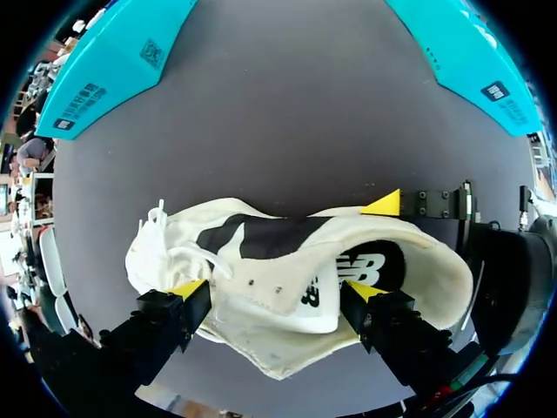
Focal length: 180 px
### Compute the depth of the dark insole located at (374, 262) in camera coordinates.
13.3 cm

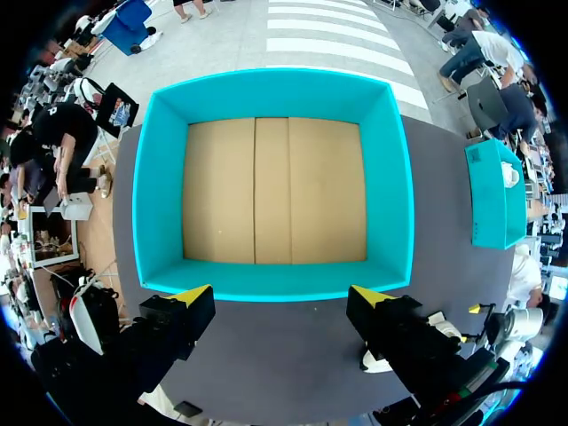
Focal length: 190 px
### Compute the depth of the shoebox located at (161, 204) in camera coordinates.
26.0 cm

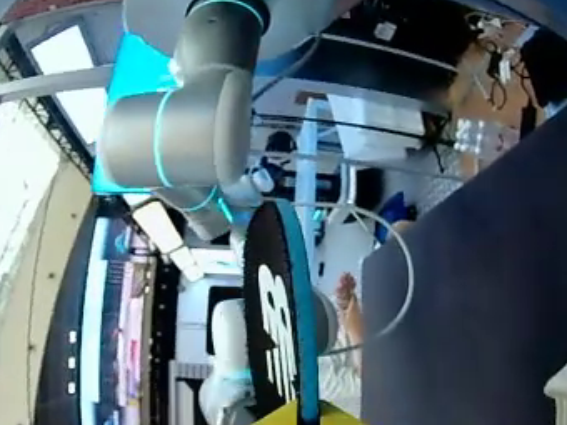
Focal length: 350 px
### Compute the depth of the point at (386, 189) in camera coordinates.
282.7 cm

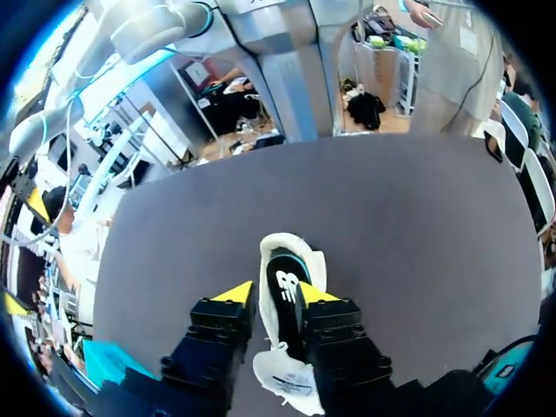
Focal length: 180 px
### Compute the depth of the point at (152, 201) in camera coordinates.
54.8 cm

